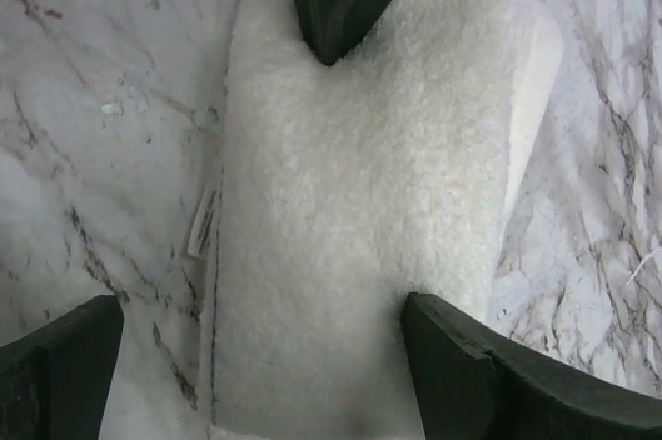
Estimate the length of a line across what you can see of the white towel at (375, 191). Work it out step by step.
Real size ~ 8.0 cm
Endpoints: (221, 169), (510, 211)
Apparent size = sqrt((510 - 221)**2 + (211 - 169)**2) = 292 px
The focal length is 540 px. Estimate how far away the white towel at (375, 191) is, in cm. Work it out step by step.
Depth = focal length * real size / apparent size = 540 * 8.0 / 292 = 14.8 cm
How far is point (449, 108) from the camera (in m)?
0.142
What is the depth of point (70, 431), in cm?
11.4
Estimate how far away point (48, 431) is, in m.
0.103
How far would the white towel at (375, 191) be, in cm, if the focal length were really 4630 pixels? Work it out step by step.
Depth = focal length * real size / apparent size = 4630 * 8.0 / 292 = 126.8 cm
